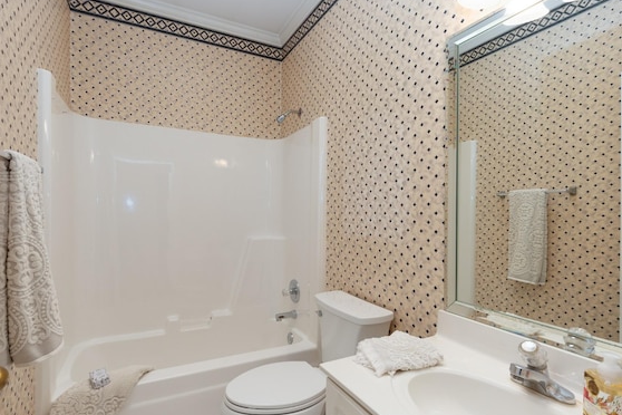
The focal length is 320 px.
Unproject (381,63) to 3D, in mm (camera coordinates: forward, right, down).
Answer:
(1516, 329, -676)

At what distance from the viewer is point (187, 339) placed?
2.22 meters

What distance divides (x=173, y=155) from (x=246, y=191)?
0.60 metres

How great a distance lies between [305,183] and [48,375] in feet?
5.46

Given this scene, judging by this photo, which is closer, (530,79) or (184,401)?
(530,79)

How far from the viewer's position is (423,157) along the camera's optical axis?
1.28 m

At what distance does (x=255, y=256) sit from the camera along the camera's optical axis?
2491mm

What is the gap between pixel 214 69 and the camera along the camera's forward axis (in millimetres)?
2450

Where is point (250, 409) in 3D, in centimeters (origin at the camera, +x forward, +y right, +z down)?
(121, -24, 79)

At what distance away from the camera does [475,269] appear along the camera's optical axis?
1.11 meters

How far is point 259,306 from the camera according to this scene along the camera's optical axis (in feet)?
8.07

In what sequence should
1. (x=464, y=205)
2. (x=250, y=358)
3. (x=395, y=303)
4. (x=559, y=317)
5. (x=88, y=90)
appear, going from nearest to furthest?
(x=559, y=317), (x=464, y=205), (x=395, y=303), (x=250, y=358), (x=88, y=90)

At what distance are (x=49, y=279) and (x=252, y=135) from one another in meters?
1.89

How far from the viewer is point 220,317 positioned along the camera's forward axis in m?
2.33

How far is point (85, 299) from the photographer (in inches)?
78.0

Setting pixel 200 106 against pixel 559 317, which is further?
pixel 200 106

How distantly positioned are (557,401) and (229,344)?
2.05 m

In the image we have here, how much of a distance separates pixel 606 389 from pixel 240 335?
7.04ft

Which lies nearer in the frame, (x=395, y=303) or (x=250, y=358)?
(x=395, y=303)

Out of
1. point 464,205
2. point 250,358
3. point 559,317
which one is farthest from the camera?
point 250,358

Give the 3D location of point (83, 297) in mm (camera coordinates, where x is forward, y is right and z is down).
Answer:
(1971, -1467, 578)

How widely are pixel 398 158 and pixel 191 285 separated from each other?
1.74 m

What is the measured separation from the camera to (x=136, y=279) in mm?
2136
